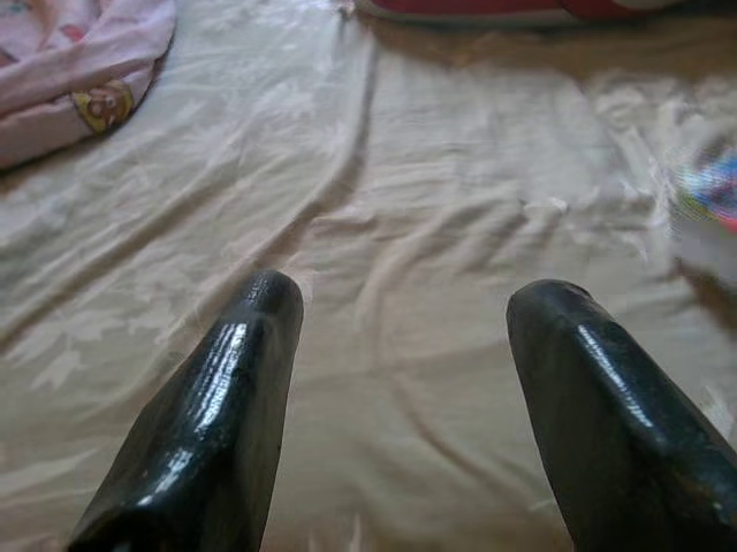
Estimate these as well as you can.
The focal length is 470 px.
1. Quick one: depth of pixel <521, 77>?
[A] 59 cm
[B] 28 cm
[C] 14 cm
A
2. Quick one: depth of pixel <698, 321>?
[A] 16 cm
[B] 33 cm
B
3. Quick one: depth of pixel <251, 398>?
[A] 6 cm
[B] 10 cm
A
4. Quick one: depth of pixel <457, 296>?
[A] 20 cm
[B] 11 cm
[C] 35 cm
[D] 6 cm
C
